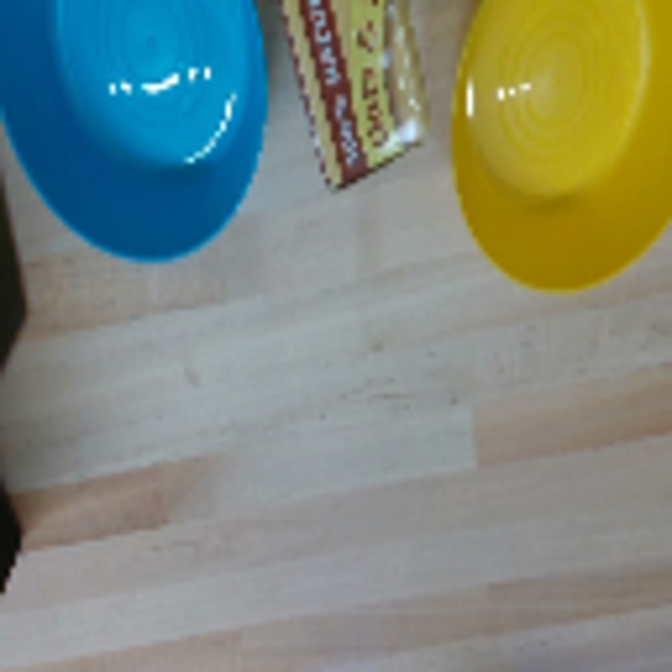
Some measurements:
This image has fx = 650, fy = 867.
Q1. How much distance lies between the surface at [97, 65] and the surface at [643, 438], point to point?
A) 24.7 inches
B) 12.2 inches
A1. B) 12.2 inches

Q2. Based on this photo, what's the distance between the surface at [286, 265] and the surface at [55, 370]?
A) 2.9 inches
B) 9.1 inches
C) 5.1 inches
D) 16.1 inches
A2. C) 5.1 inches

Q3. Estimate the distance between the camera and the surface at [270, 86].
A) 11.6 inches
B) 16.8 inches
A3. A) 11.6 inches

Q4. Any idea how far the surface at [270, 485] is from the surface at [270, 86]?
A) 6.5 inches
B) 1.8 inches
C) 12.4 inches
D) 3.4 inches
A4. A) 6.5 inches

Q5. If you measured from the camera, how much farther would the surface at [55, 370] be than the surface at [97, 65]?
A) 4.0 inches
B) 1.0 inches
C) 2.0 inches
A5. C) 2.0 inches

